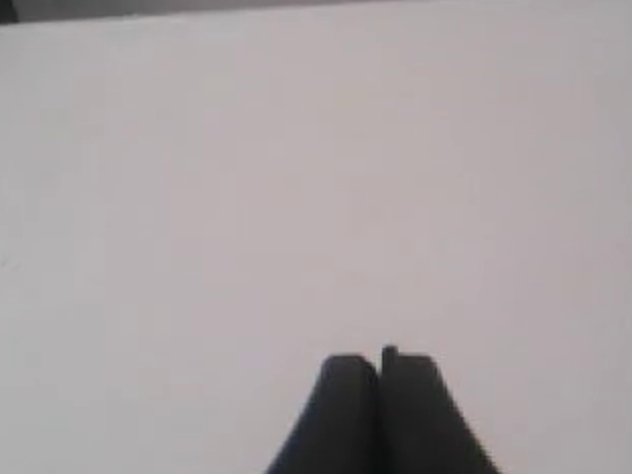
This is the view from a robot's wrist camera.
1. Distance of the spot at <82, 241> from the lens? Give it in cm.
55.9 centimetres
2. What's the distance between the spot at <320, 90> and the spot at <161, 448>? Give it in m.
0.306 metres
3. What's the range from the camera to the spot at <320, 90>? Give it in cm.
66.8 centimetres
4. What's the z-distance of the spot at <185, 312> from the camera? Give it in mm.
503 millimetres
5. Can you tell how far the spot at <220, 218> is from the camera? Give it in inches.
22.1 inches
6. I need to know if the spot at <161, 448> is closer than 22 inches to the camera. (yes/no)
yes
